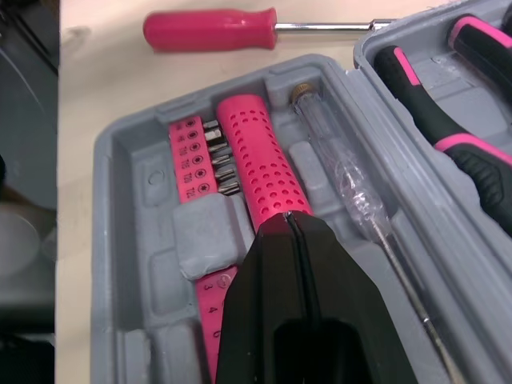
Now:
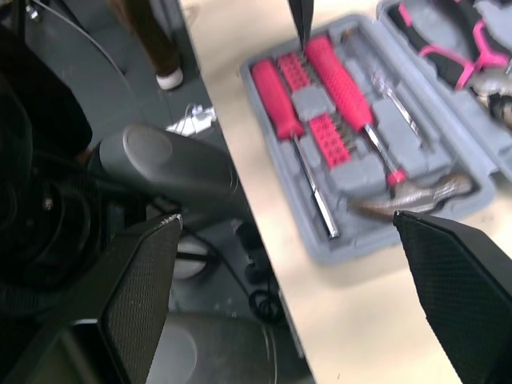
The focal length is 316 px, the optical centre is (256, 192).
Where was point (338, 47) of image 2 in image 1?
[283, 114]
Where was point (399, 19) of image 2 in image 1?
[396, 73]
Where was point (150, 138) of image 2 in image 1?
out of view
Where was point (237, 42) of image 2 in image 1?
[125, 86]
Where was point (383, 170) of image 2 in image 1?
out of view
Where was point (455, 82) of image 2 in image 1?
out of view
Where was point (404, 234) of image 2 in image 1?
on the gripper
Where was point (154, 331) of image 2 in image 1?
on the gripper
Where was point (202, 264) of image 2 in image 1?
hidden
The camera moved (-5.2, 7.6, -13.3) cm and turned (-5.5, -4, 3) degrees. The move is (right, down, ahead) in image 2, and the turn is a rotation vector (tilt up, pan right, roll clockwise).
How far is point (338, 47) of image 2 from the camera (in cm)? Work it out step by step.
Same point in image 1: (283, 114)
Lens distortion: small
Without the rotation = (283, 114) rotated by (5.5, 4, -3) degrees = (301, 78)
Shift in x = 301 - 338 = -37 px
Pixels from centre = 301 - 256 = 45 px
Depth = (focal length * move right - pixels from centre * move ahead) / shift = (316 * (-5.2) - 45 * (-13.3)) / (-37) = (-1643.2 - (-598.5)) / (-37) = -1044.7 / (-37) = 28.2 cm
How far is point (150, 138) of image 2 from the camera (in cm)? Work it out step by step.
Same point in image 1: out of view, so can't triangulate
Estimated depth ≈ 37.5 cm
